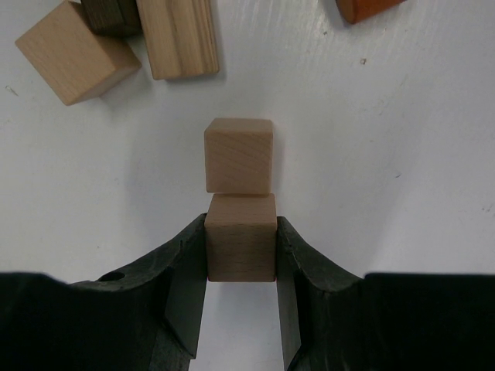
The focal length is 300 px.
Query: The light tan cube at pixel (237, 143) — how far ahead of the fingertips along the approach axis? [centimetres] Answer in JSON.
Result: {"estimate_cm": 1.7}
